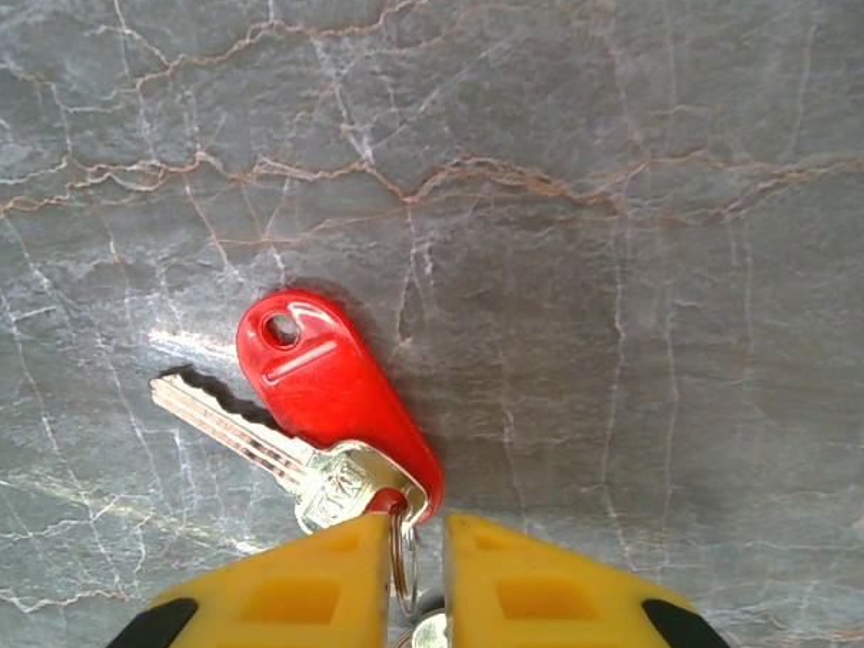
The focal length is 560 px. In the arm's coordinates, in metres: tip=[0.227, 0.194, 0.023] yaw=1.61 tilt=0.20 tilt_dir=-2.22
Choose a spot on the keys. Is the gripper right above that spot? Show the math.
Keys: at (232, 426)
Spot straight below the gripper: (424, 513)
Offset right in the picture ~ -0.036 m
Offset up in the picture ~ 0.013 m
Picture right, in the arm's axes = (cos(yaw), sin(yaw)) = (cos(1.61), sin(1.61)) = (-0.039, 0.999)
Picture up, in the arm's axes = (-sin(yaw), cos(yaw)) = (-0.999, -0.039)
Move = offset right * picture right + offset up * picture up = -0.036 * (-0.039, 0.999) + 0.013 * (-0.999, -0.039) = (-0.012, -0.036) m
Target = tip + move = (0.227, 0.194) + (-0.012, -0.036) = (0.215, 0.158) m
Distance to move = sqrt((-0.012)**2 + (-0.036)**2) = 0.038 m
Lined up (within 0.02 m)? 0.038 >= 0.02, so no
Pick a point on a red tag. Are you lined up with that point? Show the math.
Red tag: at (332, 384)
Spot straight below the gripper: (424, 513)
Offset right in the picture ~ -0.016 m
Offset up in the picture ~ 0.024 m
Picture right, in the arm's axes = (cos(yaw), sin(yaw)) = (cos(1.61), sin(1.61)) = (-0.039, 0.999)
Picture up, in the arm's axes = (-sin(yaw), cos(yaw)) = (-0.999, -0.039)
Move = offset right * picture right + offset up * picture up = -0.016 * (-0.039, 0.999) + 0.024 * (-0.999, -0.039) = (-0.023, -0.017) m
Target = tip + move = (0.227, 0.194) + (-0.023, -0.017) = (0.204, 0.177) m
Distance to move = sqrt((-0.023)**2 + (-0.017)**2) = 0.029 m
Lined up (within 0.02 m)? 0.029 >= 0.02, so no
